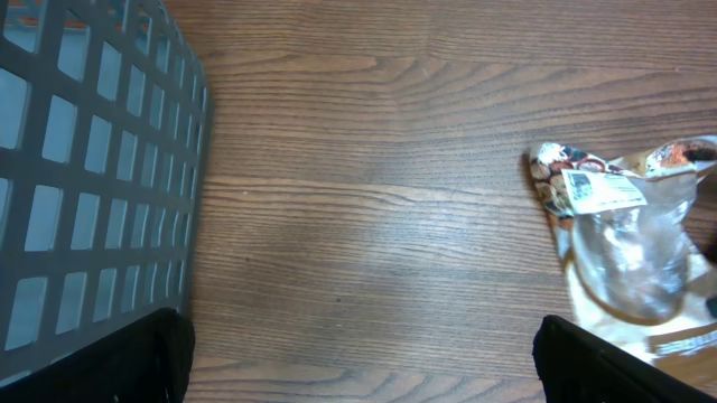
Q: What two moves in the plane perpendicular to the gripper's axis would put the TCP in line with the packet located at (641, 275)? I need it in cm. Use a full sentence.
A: In the gripper's frame, pointing the fingers straight at the packet located at (641, 275) calls for a shift of 25.0 cm right and 12.7 cm down.
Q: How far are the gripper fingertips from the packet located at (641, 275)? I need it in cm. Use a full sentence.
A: The packet located at (641, 275) lies roughly 33.8 cm from the fingertips.
